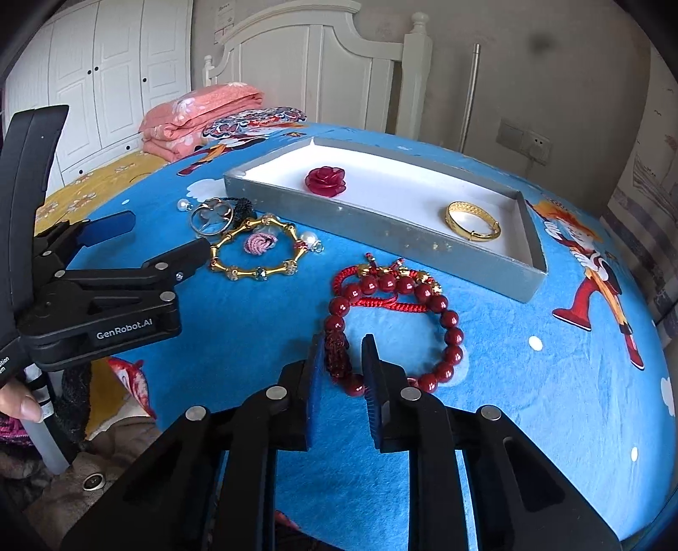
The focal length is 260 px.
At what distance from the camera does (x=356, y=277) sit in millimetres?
178

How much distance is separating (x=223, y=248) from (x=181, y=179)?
0.221 meters

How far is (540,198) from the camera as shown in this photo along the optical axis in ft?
1.164

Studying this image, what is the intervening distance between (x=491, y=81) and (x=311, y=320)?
0.878m

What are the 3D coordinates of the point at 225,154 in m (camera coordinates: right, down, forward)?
(-0.199, -0.216, 0.383)

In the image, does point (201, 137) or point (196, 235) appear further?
point (201, 137)

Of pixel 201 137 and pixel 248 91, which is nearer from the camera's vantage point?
pixel 201 137

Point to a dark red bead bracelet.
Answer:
(424, 293)

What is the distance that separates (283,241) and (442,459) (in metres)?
0.187

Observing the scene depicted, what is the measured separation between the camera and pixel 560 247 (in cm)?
23.8

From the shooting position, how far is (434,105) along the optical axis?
696 mm

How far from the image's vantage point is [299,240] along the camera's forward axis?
0.618 ft

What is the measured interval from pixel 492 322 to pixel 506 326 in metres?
0.012

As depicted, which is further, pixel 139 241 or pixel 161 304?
pixel 139 241

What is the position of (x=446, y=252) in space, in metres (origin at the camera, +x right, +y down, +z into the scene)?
(0.075, -0.020, 0.175)

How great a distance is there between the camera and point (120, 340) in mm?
79

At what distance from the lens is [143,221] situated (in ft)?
0.754

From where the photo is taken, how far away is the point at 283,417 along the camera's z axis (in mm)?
66
